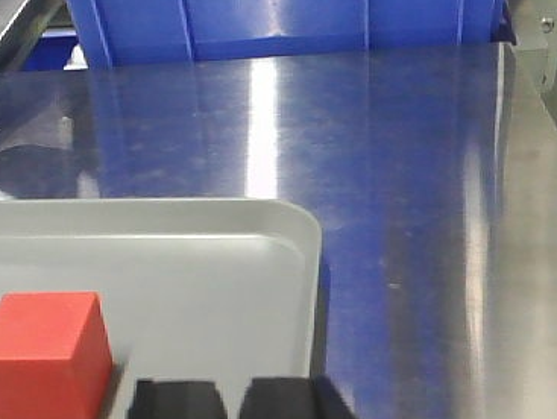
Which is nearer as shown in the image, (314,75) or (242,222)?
(242,222)

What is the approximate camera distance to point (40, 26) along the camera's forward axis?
730mm

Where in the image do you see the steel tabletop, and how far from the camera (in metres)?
[460,223], 0.363 metres

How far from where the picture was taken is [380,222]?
370mm

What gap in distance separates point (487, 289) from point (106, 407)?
162 mm

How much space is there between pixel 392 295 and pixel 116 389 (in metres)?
0.121

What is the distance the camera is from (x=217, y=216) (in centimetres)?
35.7

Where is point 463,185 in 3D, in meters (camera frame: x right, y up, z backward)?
(0.095, 0.012, -0.393)

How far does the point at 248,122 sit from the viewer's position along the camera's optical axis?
48.4cm

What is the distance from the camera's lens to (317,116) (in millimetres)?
483

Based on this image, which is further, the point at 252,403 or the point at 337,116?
the point at 337,116

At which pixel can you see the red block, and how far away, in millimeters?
(43, 363), 241 millimeters

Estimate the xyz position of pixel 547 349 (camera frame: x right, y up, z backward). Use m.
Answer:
(0.099, -0.052, -0.286)

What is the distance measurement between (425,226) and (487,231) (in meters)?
0.028

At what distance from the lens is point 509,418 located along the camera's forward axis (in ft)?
0.850

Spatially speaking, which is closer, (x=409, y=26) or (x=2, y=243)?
(x=2, y=243)

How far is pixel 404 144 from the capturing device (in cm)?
43.9

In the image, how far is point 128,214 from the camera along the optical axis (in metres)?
0.364

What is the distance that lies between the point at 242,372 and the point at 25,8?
1.840ft
